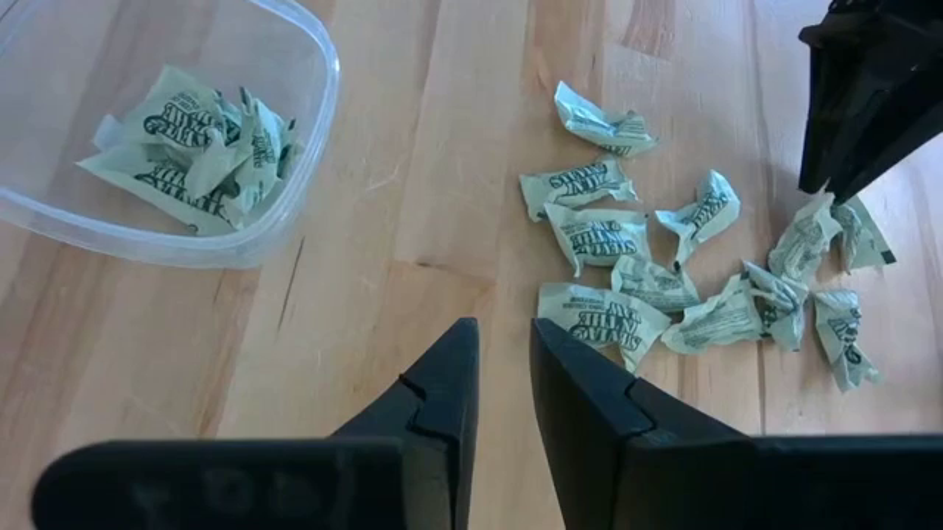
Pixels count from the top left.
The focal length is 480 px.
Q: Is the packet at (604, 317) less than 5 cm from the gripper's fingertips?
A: Nope.
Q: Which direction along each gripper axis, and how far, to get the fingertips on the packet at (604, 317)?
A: 4.3 cm right, 3.1 cm down, 7.6 cm forward.
